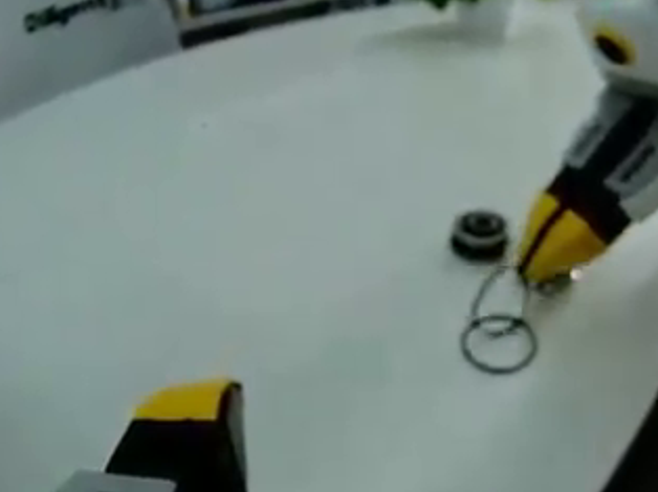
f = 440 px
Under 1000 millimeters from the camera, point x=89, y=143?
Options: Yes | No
Yes
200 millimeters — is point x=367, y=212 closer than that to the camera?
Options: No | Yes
No
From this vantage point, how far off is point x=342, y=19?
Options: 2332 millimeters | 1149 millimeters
1149 millimeters
